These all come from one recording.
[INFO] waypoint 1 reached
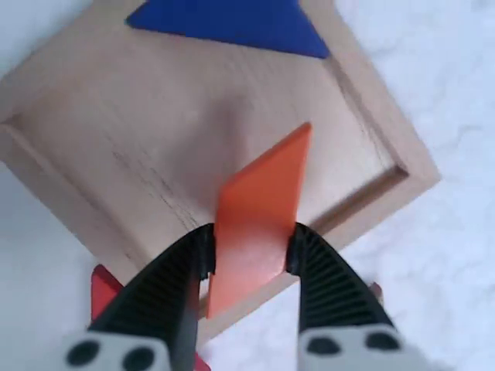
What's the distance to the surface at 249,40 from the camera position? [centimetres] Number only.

11.6

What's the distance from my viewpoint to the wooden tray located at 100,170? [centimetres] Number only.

12.8

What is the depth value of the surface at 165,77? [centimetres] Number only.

12.2

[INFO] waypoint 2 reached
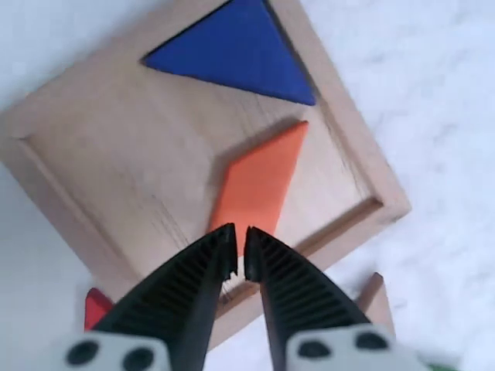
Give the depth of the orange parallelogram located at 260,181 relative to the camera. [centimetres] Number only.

14.3

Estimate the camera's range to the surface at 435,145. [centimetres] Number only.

15.4

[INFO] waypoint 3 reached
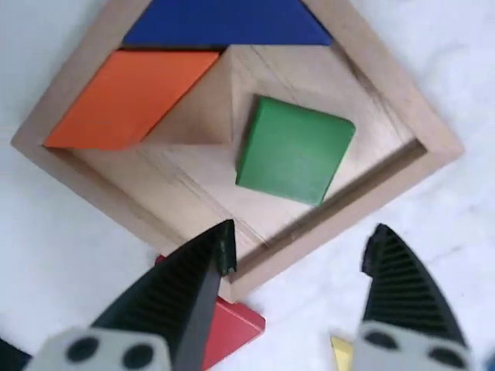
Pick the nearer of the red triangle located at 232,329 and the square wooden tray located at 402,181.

square wooden tray

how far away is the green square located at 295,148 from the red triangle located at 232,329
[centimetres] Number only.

10.6

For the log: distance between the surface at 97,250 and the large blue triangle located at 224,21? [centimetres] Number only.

12.1

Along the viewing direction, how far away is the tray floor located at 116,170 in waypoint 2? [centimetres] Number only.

13.6

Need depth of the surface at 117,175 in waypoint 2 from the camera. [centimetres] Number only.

13.7

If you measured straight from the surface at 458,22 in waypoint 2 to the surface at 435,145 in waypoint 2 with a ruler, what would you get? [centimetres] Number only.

5.2

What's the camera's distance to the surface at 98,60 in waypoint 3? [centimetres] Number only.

11.9

